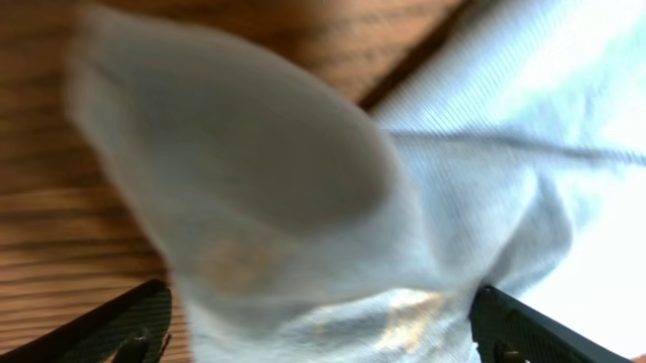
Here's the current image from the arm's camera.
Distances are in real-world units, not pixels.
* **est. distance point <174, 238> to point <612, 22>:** 0.12 m
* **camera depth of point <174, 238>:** 0.09 m
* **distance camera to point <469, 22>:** 0.07 m
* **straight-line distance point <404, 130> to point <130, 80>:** 0.06 m
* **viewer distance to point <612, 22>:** 0.07 m
